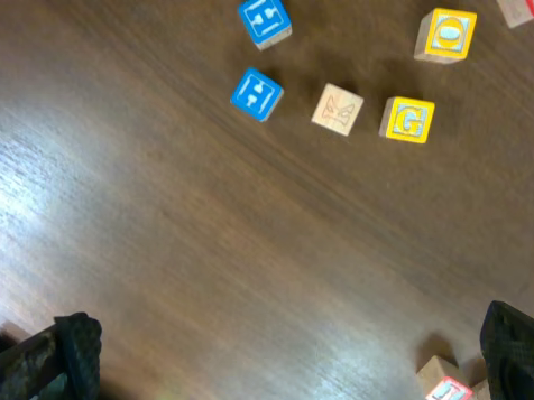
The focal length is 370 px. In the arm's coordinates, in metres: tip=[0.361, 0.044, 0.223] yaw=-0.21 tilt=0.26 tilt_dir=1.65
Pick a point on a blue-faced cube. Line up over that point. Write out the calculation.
Blue-faced cube: pixel (258, 93)
Going straight down, the gripper lands at: (298, 185)
Offset right in the image ≈ -0.032 m
Offset up in the image ≈ 0.076 m
Image right, in the arm's axes = (cos(yaw), sin(yaw)) = (cos(-0.21), sin(-0.21)) = (0.978, -0.208)
Image up, in the arm's axes = (-sin(yaw), cos(yaw)) = (0.208, 0.978)
Move = offset right × image right + offset up × image up = -0.032 × (0.978, -0.208) + 0.076 × (0.208, 0.978) = (-0.015, 0.081) m
Goal = tip + move = (0.361, 0.044) + (-0.015, 0.081) = (0.346, 0.125) m
Length of the move = √((-0.015)² + 0.081²) = 0.082 m
Lined up to begin with (within 0.02 m)? 0.082 ≥ 0.02, so no
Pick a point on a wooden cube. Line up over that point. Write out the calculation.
Wooden cube: pixel (340, 104)
Going straight down, the gripper lands at: (298, 185)
Offset right in the image ≈ 0.032 m
Offset up in the image ≈ 0.068 m
Image right, in the arm's axes = (cos(yaw), sin(yaw)) = (cos(-0.21), sin(-0.21)) = (0.978, -0.208)
Image up, in the arm's axes = (-sin(yaw), cos(yaw)) = (0.208, 0.978)
Move = offset right × image right + offset up × image up = 0.032 × (0.978, -0.208) + 0.068 × (0.208, 0.978) = (0.045, 0.060) m
Goal = tip + move = (0.361, 0.044) + (0.045, 0.060) = (0.406, 0.104) m
Length of the move = √(0.045² + 0.060²) = 0.075 m
Lined up to begin with (within 0.02 m)? 0.075 ≥ 0.02, so no
